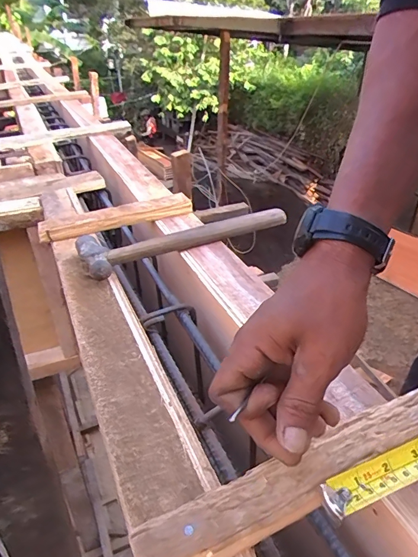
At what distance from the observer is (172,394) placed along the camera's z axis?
1.185 feet

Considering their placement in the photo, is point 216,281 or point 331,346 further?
point 216,281

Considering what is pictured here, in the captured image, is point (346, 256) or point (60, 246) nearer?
point (346, 256)

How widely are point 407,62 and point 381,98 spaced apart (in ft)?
0.084

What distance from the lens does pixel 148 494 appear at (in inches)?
11.31

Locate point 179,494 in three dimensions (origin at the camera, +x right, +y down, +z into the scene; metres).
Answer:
(-0.021, 0.154, 0.287)

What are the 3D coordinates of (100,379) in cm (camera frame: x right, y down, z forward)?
(-10.1, 9.5, 37.6)

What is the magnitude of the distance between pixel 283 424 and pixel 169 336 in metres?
0.357

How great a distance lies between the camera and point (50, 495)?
0.367m

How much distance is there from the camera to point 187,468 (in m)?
0.304

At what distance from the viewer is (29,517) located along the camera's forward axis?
375mm

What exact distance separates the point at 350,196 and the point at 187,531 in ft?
0.771

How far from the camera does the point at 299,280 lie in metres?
0.257

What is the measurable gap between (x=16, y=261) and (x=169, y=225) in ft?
1.148

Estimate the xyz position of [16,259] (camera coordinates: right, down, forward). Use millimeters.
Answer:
(-378, -38, 789)

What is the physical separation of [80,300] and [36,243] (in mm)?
332

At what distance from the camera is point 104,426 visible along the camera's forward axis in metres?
0.334

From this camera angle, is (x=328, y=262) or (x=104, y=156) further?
(x=104, y=156)

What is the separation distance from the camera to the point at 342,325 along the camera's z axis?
241 mm

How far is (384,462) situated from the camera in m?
0.266

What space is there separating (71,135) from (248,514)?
1.104 metres

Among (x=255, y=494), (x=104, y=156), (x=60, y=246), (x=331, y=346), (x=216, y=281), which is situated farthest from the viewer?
(x=104, y=156)

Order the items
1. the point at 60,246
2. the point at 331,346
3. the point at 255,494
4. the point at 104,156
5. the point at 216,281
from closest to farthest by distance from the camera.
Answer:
the point at 331,346 < the point at 255,494 < the point at 216,281 < the point at 60,246 < the point at 104,156
